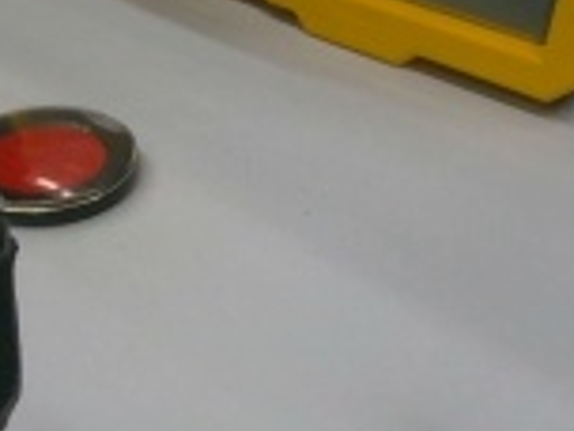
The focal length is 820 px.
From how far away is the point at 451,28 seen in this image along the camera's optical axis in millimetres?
338

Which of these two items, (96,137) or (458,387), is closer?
(458,387)

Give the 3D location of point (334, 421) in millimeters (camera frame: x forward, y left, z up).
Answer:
(200, -11, -50)

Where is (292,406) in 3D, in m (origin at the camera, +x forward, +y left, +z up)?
(0.203, -0.001, -0.047)

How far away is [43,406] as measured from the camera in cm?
19.9

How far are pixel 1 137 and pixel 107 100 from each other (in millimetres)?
54

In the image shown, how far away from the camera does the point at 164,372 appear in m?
0.210

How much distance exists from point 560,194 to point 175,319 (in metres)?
0.145

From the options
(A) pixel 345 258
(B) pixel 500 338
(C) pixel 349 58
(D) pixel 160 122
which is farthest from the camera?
(C) pixel 349 58

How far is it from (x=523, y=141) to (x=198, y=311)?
155mm

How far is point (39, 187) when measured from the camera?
0.259 meters

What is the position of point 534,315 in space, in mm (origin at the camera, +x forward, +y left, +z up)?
(235, -71, -29)

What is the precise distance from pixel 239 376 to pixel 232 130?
0.124m

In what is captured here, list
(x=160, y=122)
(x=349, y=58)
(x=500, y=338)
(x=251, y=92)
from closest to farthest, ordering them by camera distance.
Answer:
(x=500, y=338) → (x=160, y=122) → (x=251, y=92) → (x=349, y=58)

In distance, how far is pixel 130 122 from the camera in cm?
30.8

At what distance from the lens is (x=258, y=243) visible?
0.834ft

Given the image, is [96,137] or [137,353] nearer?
[137,353]

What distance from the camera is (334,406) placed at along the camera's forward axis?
0.204 meters

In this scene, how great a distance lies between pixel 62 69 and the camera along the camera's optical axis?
13.39 inches

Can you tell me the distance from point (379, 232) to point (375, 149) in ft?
0.168

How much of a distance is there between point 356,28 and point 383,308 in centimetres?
16.9

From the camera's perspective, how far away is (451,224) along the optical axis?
0.269 metres

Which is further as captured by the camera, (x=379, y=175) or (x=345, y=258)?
(x=379, y=175)
